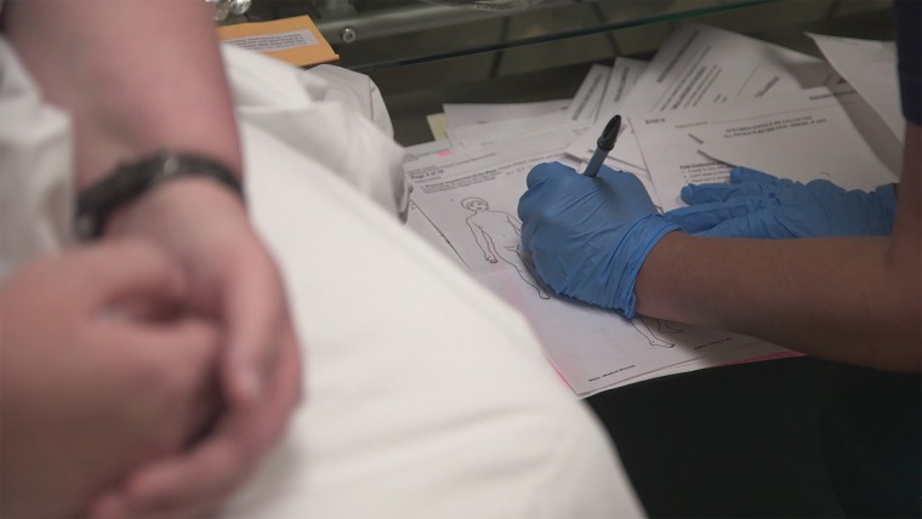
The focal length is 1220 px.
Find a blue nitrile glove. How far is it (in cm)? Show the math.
Position in the image: (784, 209)
Endpoints: (670, 211), (895, 209)
Size in pixels = sqrt((895 - 670)^2 + (211 - 209)^2) = 225 px
Real size: about 18.8 cm
Depth = focal length * real size / size in pixels = 1220 * 18.8 / 225 = 101.9 cm
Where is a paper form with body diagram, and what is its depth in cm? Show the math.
Position in the image: (507, 271)
Endpoints: (409, 150), (660, 372)
Size in pixels = sqrt((660 - 409)^2 + (372 - 150)^2) = 335 px
Real size: about 27.3 cm
Depth = focal length * real size / size in pixels = 1220 * 27.3 / 335 = 99.4 cm
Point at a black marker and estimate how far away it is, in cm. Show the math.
Position in the image: (603, 146)
Endpoints: (588, 176), (619, 115)
Size in pixels = sqrt((619 - 588)^2 + (176 - 115)^2) = 68 px
Real size: about 5.5 cm
Depth = focal length * real size / size in pixels = 1220 * 5.5 / 68 = 98.7 cm
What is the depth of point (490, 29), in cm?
109.1
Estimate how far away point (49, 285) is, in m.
0.586
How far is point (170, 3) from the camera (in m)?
0.718
